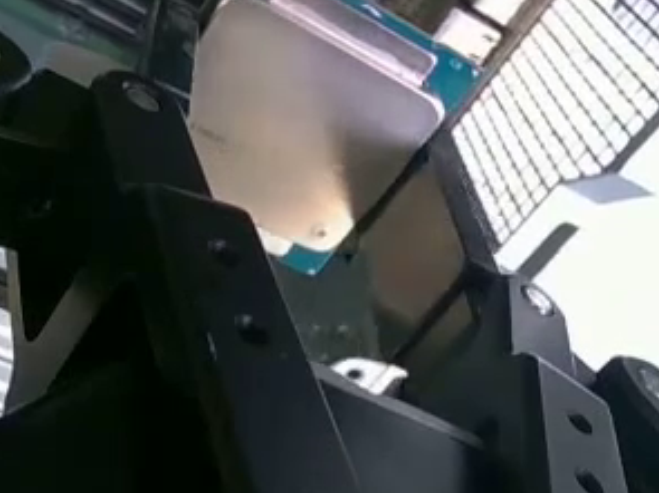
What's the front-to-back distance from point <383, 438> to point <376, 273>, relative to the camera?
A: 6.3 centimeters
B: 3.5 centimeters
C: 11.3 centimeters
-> A: 6.3 centimeters
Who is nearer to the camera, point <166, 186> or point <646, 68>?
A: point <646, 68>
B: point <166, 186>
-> B: point <166, 186>
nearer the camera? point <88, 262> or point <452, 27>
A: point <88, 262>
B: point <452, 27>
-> A: point <88, 262>
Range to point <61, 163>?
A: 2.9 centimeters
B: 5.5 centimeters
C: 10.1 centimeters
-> C: 10.1 centimeters
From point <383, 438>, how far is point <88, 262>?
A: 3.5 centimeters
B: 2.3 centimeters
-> A: 3.5 centimeters
